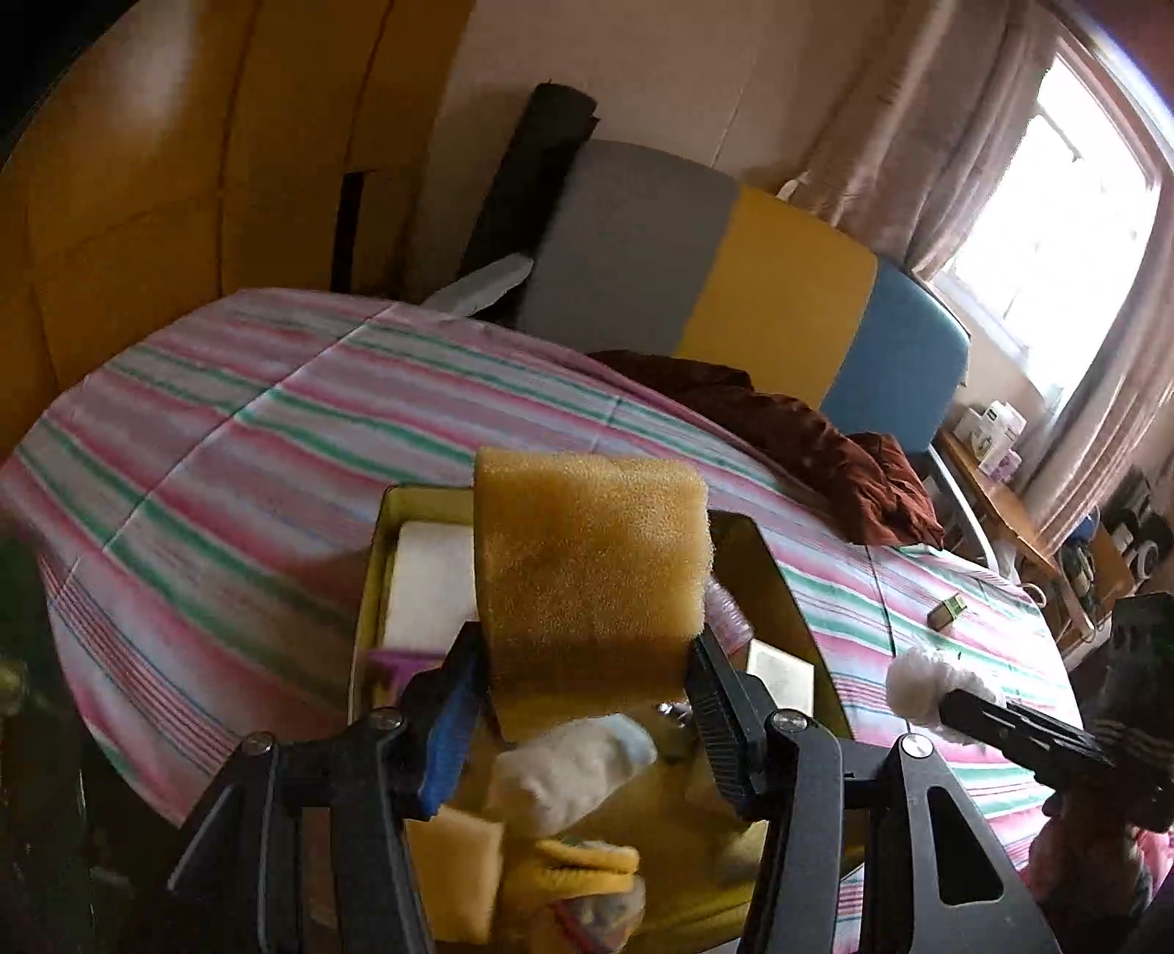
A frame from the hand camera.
Width-wise, the yellow sponge seen at [593, 555] comes in at 5 centimeters.
The picture puts the striped cloth seen at [197, 494] at a depth of 26 centimeters.
The z-distance from the camera to the yellow sponge seen at [593, 555] is 9 centimeters.
